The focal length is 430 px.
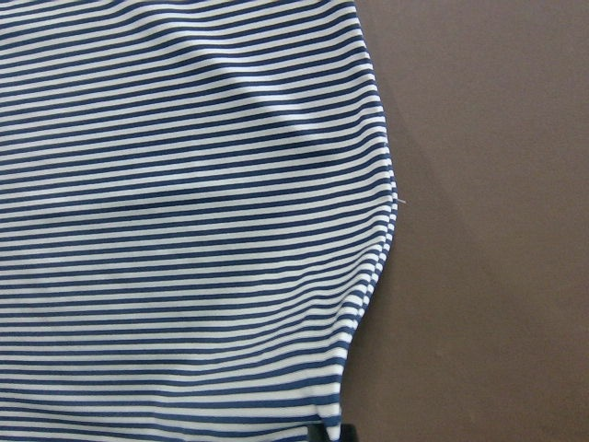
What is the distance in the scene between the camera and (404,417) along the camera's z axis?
22.8 cm

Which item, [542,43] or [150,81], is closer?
[542,43]

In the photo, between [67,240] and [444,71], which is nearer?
[444,71]

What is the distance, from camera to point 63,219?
260mm

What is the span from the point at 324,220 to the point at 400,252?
0.045 meters

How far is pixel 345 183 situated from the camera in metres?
0.233

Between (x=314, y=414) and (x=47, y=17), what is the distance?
279 mm

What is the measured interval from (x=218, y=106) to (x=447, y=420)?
21.2 centimetres

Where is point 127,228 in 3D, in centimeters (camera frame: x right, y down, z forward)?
(-10.0, 0.5, 25.3)

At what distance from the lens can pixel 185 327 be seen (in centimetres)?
23.9

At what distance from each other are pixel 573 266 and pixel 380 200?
103 millimetres

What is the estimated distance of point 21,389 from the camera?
248mm

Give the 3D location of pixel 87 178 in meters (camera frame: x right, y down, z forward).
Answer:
(-0.126, -0.025, 0.259)

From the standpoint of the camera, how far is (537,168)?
0.219 metres

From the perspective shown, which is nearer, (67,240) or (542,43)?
(542,43)

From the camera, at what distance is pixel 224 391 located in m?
0.206

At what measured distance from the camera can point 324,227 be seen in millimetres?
232

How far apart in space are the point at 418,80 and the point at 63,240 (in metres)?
0.228

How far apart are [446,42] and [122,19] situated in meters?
0.189

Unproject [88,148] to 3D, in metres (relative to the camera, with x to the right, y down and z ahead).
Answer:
(-0.126, -0.043, 0.259)

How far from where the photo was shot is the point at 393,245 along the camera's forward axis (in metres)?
0.230
